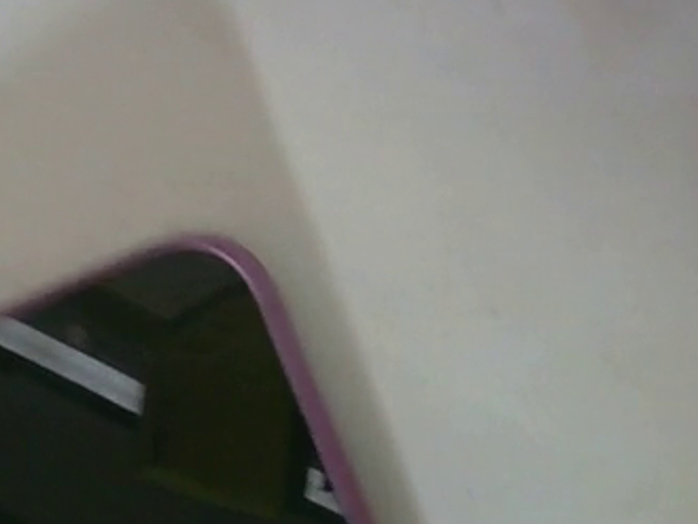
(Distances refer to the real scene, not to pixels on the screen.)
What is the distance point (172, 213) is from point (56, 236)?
0.020 metres

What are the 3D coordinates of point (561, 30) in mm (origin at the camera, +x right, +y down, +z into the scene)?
(26, -29, 111)

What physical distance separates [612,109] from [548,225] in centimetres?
1.6

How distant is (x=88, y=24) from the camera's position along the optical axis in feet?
0.399

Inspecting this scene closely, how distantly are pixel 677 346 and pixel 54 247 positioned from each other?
0.091 metres

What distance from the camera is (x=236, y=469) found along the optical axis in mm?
117

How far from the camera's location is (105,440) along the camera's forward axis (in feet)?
0.394

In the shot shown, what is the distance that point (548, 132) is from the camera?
112 mm

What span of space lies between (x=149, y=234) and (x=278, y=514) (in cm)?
4.5

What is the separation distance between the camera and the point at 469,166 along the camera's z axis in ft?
0.376

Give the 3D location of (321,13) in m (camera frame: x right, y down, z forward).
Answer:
(-0.004, -0.033, 0.116)

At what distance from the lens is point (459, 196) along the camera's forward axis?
11.5 centimetres

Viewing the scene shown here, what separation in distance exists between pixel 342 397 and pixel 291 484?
15 millimetres

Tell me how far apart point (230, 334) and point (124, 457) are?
0.085ft

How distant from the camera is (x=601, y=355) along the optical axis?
4.50 inches

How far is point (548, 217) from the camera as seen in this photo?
0.372ft

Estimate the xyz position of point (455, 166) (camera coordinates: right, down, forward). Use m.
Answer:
(0.014, -0.012, 0.115)

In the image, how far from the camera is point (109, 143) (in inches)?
4.84
